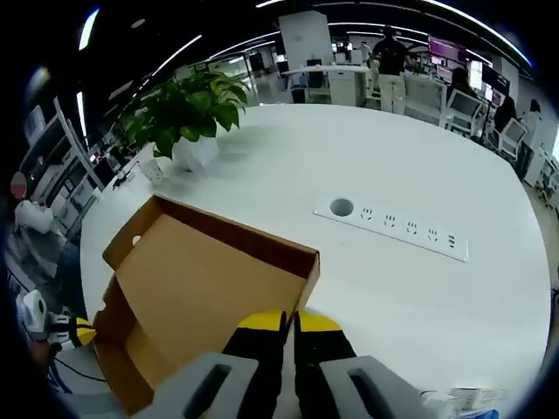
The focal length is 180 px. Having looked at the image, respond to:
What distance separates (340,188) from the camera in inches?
13.64

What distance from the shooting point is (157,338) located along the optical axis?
0.130 m

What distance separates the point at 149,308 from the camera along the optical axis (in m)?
0.156

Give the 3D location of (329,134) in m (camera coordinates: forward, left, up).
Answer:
(0.491, -0.123, 0.265)

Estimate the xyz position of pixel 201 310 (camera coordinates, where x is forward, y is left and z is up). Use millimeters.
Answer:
(155, 86, -86)

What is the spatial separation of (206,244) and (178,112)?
1.210ft

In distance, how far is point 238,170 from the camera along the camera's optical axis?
1.487 ft

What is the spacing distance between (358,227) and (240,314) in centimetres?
22.1

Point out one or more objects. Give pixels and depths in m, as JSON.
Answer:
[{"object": "socket strip", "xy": [393, 229], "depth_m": 0.269}, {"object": "box", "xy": [188, 292], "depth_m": 0.168}]

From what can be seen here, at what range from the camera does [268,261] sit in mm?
177

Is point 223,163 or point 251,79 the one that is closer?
point 223,163

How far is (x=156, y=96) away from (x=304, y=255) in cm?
47.8

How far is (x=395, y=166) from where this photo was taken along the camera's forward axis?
36.1cm

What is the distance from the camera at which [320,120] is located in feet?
1.877

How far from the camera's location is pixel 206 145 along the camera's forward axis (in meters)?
0.483

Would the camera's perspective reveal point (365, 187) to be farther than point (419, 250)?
Yes

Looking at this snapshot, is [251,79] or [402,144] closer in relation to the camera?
[402,144]

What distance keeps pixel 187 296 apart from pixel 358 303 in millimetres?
207
